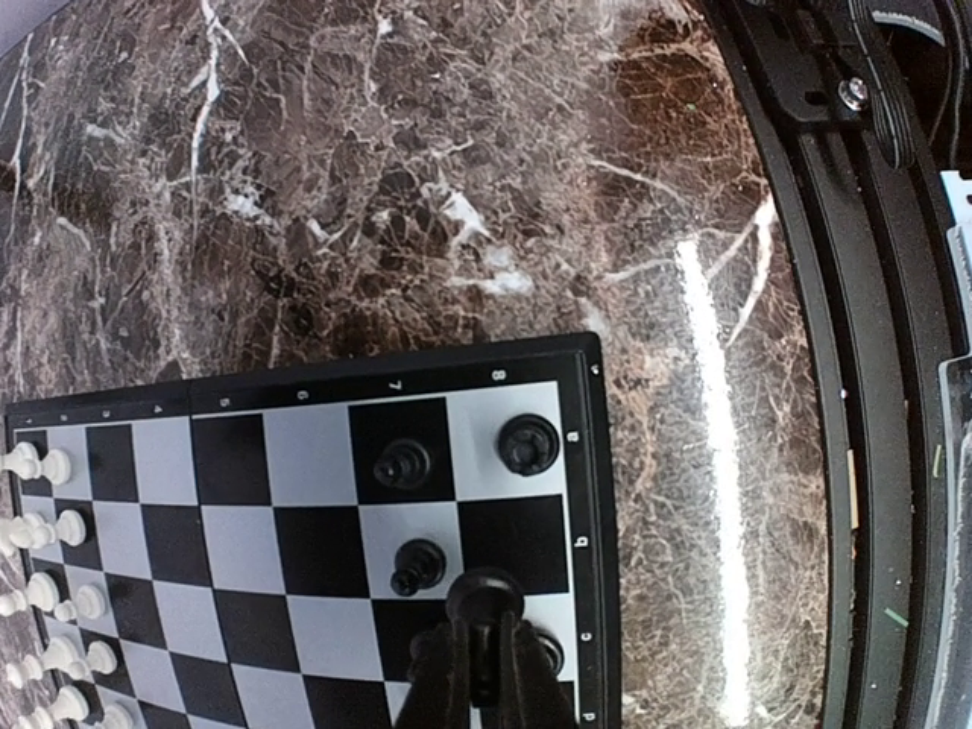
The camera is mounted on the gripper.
Q: how wide the small black pawn seen at (419, 558) is?
A: I'd put it at 14 mm.
Q: please estimate depth for the small black pawn seen at (419, 558)
A: Approximately 147 mm.
